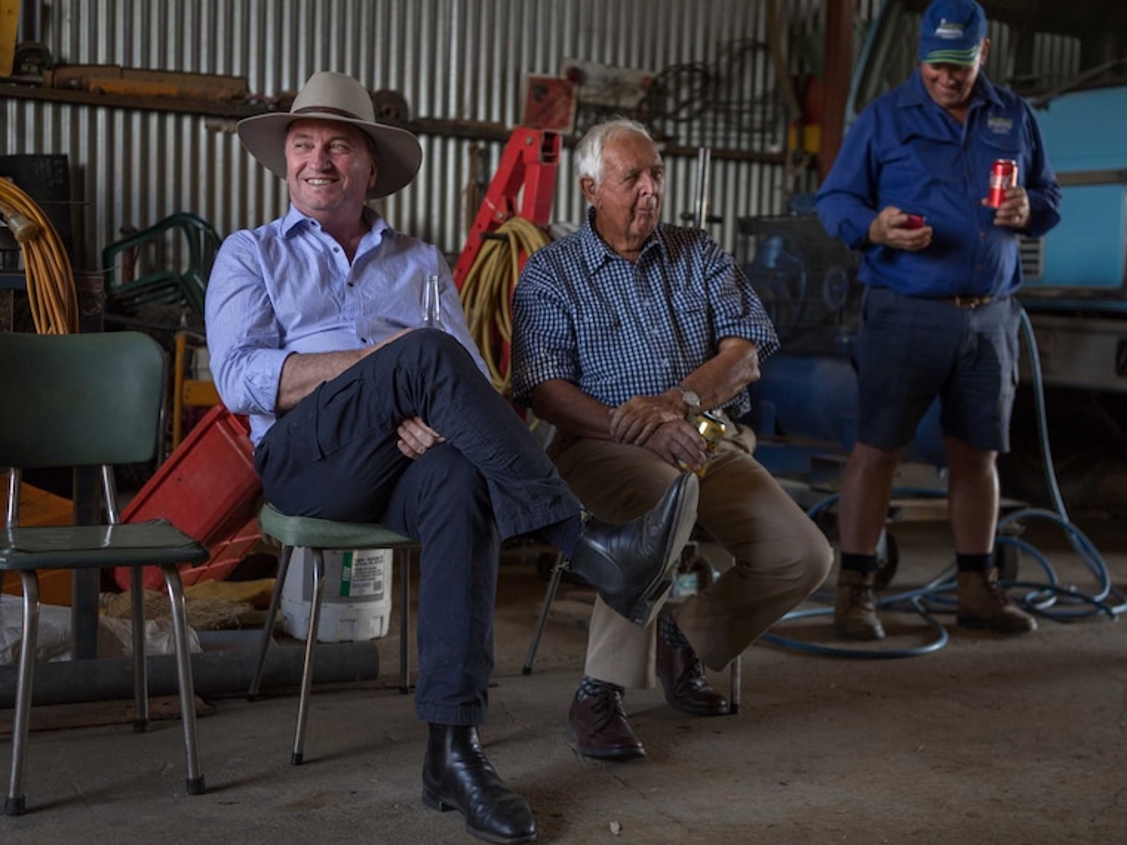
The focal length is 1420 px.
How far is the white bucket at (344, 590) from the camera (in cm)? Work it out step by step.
Edges: (281, 595), (392, 595)
Actual size ≈ 28.1 cm
Apparent size = 392 - 281 = 111 px
Distance from the camera = focal length * actual size / apparent size = 1420 * 28.1 / 111 = 359.5 cm
